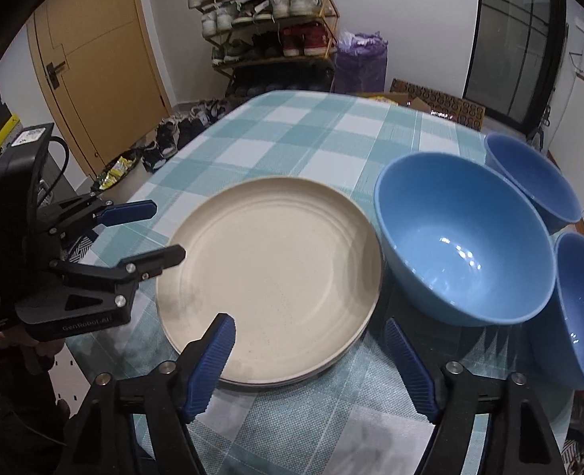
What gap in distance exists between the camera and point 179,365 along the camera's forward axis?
0.233 ft

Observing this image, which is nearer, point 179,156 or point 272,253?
point 272,253

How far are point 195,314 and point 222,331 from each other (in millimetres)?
124

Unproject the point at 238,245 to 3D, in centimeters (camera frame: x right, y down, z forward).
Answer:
(-5.4, 0.7, 24.7)

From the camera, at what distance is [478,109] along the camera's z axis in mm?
819

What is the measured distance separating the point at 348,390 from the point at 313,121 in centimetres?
42.8

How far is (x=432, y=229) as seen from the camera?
0.741 ft

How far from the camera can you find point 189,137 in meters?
1.31

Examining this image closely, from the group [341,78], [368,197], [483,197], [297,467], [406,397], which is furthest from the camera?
[341,78]

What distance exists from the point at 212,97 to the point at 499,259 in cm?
203.3

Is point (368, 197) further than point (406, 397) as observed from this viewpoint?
Yes

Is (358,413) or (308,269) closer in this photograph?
(358,413)

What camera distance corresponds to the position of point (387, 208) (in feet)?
0.62

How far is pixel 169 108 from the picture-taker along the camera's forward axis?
1765mm

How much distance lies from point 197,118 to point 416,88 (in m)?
1.27

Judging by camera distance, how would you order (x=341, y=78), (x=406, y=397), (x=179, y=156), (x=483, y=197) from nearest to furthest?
(x=406, y=397)
(x=483, y=197)
(x=179, y=156)
(x=341, y=78)

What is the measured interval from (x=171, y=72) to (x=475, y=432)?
2460 mm

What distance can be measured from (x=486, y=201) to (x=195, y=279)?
11.84 inches

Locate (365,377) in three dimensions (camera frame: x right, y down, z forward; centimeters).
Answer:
(5.7, 11.0, 16.5)

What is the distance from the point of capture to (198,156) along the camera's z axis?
0.40m

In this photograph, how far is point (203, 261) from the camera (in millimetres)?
236

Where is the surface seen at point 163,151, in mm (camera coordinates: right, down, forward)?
(-772, -520, 1255)

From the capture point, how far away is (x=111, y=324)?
0.362ft
